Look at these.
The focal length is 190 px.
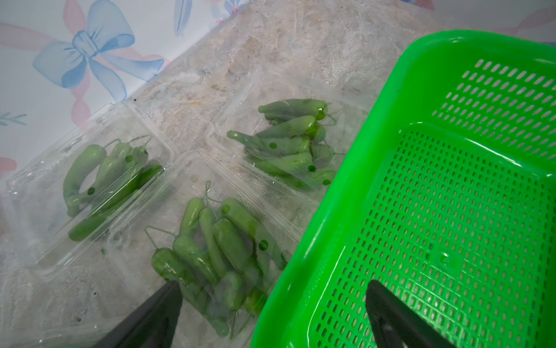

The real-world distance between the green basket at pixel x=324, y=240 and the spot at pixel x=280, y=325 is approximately 7.0 cm.
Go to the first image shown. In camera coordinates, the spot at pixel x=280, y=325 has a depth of 14.7 cm.
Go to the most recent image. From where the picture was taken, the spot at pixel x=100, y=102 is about 34.4 cm away.
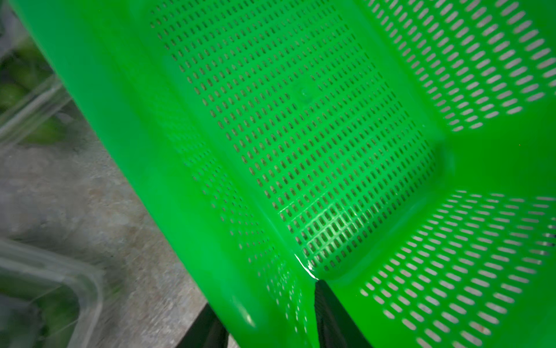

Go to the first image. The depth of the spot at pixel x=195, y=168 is 27.5 cm.
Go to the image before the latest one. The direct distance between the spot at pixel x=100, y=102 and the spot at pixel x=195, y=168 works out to 23.6 cm.
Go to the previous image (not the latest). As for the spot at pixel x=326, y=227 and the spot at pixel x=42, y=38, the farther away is the spot at pixel x=42, y=38.
